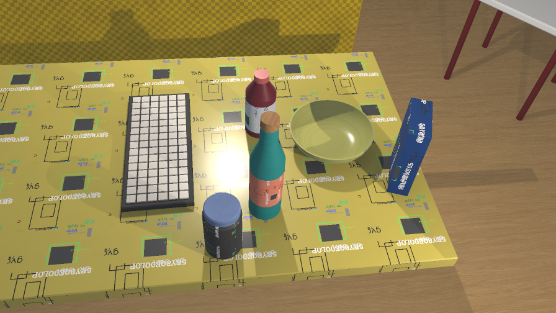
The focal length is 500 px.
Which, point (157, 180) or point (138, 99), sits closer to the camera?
point (157, 180)

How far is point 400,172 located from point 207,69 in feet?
1.73

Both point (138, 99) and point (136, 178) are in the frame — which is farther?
point (138, 99)

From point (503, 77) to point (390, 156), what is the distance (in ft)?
5.59

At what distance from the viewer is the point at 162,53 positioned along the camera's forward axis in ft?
4.58

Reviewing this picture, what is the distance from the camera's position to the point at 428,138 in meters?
0.84

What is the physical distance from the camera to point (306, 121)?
1.06m

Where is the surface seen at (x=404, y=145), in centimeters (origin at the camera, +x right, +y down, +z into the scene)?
(22.1, -1.9, 86.6)

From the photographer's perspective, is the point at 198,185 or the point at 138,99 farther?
the point at 138,99

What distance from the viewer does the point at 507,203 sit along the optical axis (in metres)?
1.92

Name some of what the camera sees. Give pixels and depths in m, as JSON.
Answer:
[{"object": "jar", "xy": [222, 225], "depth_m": 0.771}, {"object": "keyboard", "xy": [158, 153], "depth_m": 0.980}, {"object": "bottle", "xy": [267, 169], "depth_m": 0.803}, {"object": "box", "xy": [410, 146], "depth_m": 0.864}]

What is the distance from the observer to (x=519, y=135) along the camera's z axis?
85.61 inches

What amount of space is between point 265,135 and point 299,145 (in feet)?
0.71

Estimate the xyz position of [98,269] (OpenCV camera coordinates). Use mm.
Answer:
(-298, 188, 824)

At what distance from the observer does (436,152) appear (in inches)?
81.87

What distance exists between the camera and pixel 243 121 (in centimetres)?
107.2

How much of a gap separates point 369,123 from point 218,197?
1.283 ft

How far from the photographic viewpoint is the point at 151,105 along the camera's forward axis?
1063 mm
